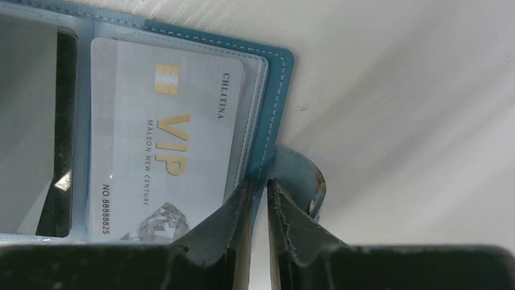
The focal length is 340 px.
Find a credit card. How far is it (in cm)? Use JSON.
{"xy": [166, 90], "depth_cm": 12.5}
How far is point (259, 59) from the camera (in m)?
0.128
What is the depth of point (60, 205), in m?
0.137
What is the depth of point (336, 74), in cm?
14.1
